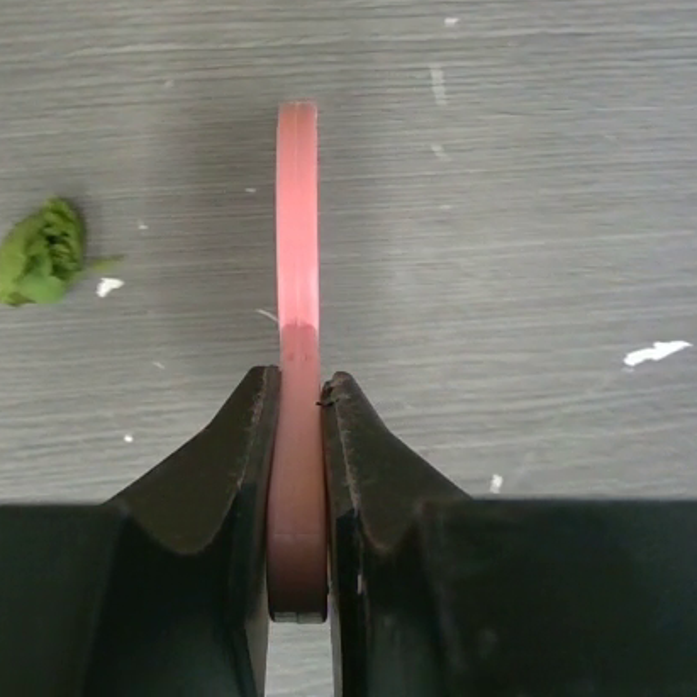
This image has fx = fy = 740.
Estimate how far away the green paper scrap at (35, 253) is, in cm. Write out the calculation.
Real size ≈ 3.1 cm
Edge pixels: (14, 225), (65, 293)
Size in the image = √((65 − 14)² + (293 − 225)²) = 85 px
Depth = focal length × real size / size in the image = 740 × 3.1 / 85 = 27.0 cm
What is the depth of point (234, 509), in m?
0.08
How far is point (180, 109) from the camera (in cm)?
28.3
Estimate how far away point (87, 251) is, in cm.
28.7
